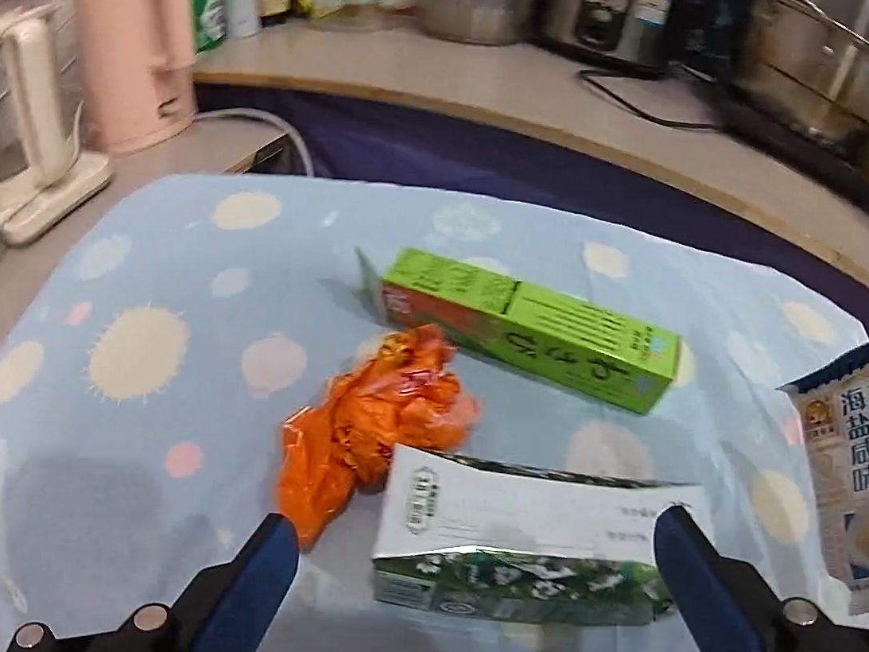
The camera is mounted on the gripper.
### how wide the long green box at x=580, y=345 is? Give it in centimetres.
approx. 4.2 centimetres

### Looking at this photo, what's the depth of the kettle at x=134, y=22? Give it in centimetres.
approx. 31.6 centimetres

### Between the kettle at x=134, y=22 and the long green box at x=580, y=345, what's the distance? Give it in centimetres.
approx. 54.7 centimetres

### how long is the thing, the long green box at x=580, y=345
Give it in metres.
approx. 0.145 metres

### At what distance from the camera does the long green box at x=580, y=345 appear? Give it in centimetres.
approx. 21.8 centimetres

